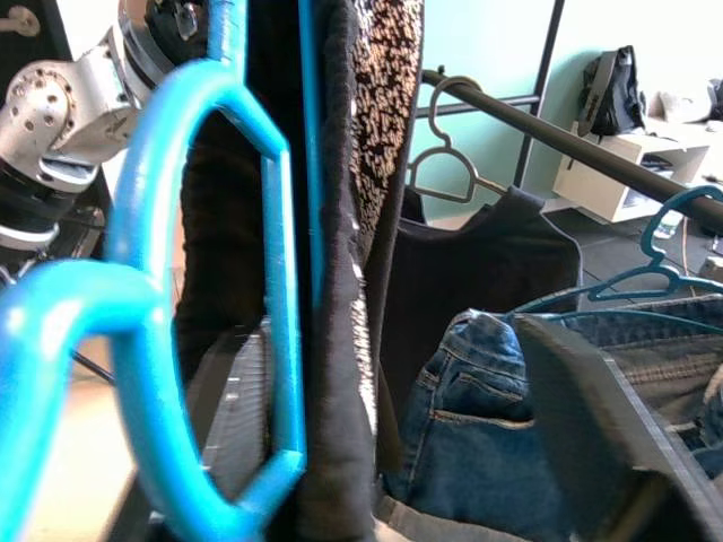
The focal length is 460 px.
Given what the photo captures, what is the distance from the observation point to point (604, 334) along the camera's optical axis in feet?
0.94

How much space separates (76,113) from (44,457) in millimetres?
262

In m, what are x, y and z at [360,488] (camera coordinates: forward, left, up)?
(0.086, 0.000, -0.043)

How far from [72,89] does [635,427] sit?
29.5cm

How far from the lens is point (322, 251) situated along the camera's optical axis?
9.6cm

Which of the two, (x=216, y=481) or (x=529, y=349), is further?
(x=529, y=349)

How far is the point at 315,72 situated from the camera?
0.10m

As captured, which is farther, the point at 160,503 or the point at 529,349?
the point at 529,349

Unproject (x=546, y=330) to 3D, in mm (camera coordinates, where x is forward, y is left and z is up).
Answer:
(94, -39, -14)

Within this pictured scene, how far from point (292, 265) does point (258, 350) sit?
0.02m

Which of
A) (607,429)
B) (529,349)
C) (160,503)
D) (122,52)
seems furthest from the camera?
(122,52)

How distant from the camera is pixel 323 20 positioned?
0.10m

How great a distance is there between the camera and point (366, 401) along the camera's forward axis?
94 millimetres

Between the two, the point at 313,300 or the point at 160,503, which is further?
the point at 313,300

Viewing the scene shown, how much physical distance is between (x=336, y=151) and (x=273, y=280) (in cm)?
3.1

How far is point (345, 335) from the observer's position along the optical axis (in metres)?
0.09

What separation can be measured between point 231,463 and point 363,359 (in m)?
0.04

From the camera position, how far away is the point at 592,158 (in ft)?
1.13

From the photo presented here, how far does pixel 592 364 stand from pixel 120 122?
0.27 metres

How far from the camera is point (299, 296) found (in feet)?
0.32

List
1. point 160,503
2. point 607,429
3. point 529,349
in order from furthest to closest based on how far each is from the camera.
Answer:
point 529,349 → point 607,429 → point 160,503

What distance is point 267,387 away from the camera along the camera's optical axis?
0.09 meters

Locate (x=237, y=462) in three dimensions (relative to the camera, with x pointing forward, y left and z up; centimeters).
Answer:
(7.2, 1.9, -3.2)
